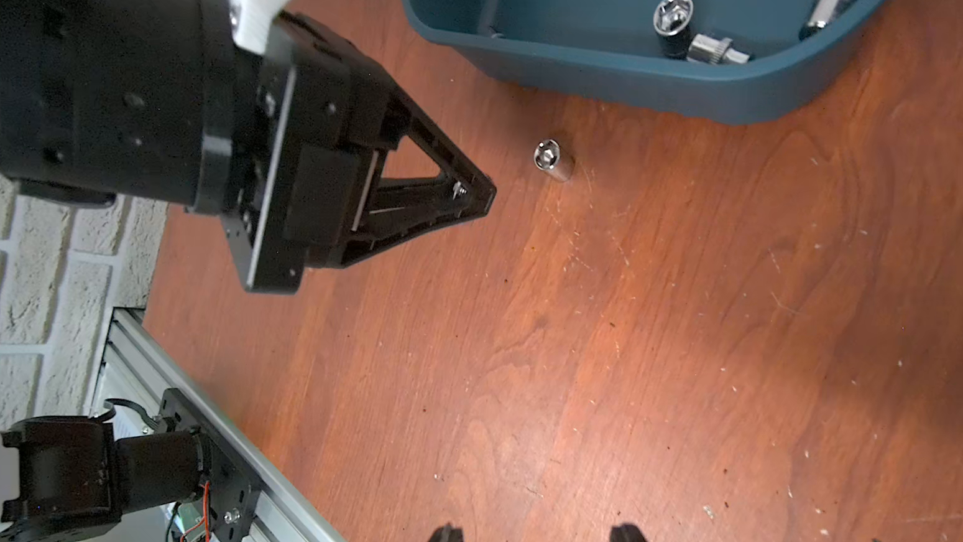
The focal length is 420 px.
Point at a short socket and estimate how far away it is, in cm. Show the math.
Location: (556, 163)
Edges: (536, 147), (572, 174)
Span in pixels = sqrt((572 - 536)^2 + (174 - 147)^2) = 45 px
Physical span: about 2.5 cm
Depth = focal length * physical span / span in pixels = 420 * 2.5 / 45 = 23.3 cm
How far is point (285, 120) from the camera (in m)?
0.11
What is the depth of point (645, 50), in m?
0.23
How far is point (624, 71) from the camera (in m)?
0.17
